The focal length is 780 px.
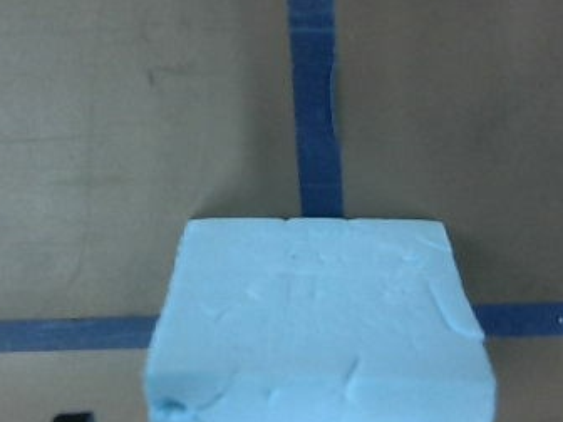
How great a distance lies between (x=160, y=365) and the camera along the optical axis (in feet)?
0.46

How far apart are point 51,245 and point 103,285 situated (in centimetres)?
1.7

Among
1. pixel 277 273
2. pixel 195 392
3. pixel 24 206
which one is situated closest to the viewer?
pixel 195 392

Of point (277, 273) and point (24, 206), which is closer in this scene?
point (277, 273)

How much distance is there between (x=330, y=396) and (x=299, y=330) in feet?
0.05

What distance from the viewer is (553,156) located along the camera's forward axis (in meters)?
0.18

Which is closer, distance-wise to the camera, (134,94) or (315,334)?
(315,334)

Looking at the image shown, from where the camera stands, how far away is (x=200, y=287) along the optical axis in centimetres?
16.1

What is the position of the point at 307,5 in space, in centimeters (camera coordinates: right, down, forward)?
(0.6, -4.4, 16.5)

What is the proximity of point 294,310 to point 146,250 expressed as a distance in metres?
0.06

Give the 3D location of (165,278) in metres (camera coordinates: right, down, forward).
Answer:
(-0.029, 0.017, 0.197)

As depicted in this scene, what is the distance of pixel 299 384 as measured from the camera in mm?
137

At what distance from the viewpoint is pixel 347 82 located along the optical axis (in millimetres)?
173

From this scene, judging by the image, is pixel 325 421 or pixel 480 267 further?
pixel 480 267

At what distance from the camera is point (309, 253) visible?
0.568 ft

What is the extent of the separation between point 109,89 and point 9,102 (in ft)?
0.08

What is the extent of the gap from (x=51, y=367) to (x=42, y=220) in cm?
4.4

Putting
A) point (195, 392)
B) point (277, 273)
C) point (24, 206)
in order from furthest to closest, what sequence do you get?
point (24, 206), point (277, 273), point (195, 392)

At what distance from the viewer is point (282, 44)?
0.554 ft

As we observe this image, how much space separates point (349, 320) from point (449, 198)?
0.05 m

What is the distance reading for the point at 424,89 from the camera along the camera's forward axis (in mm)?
173

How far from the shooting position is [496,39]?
167mm

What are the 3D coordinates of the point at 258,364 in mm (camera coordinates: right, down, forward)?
(-4, 26, 138)
